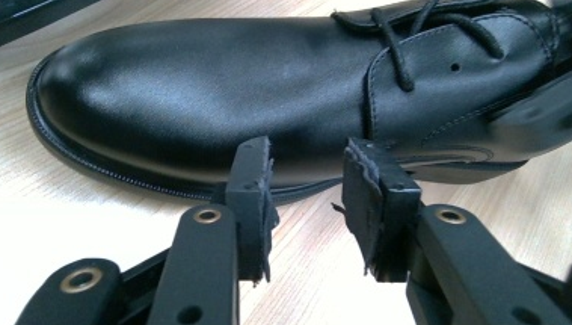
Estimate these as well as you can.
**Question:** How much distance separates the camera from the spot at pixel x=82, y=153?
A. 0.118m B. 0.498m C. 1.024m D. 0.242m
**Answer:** A

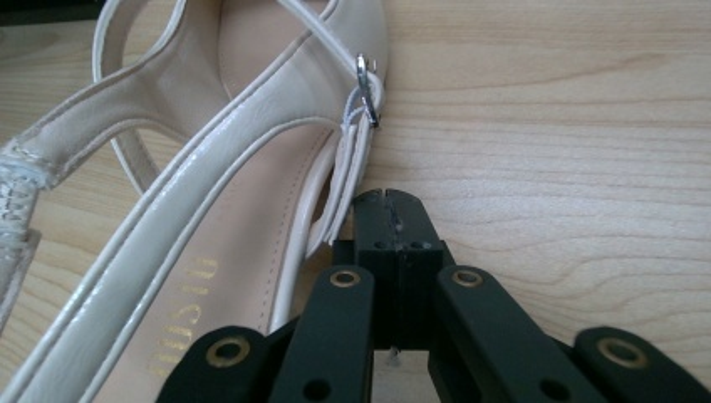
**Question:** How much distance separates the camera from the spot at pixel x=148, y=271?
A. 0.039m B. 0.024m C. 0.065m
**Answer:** C

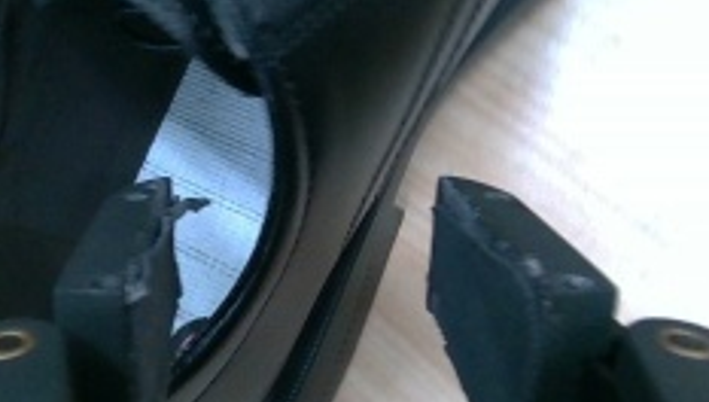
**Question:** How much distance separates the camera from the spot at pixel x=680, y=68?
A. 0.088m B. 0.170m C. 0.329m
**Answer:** B

